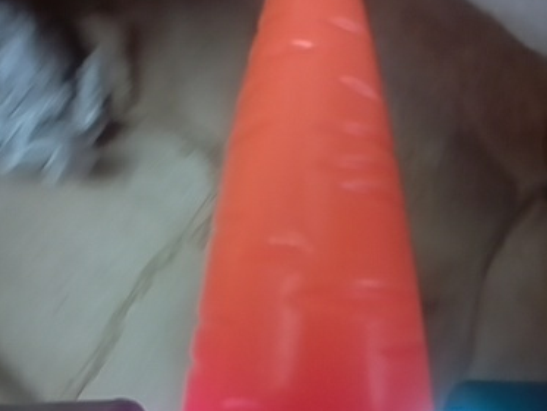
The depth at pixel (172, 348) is 15.7 centimeters.
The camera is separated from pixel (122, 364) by 15.6 centimeters.
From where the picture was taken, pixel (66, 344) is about 15.7 centimeters away.
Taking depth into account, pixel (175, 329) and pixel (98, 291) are 2.9 centimeters apart.
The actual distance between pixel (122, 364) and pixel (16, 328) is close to 3.9 centimeters.
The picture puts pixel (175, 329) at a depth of 15.8 centimeters.
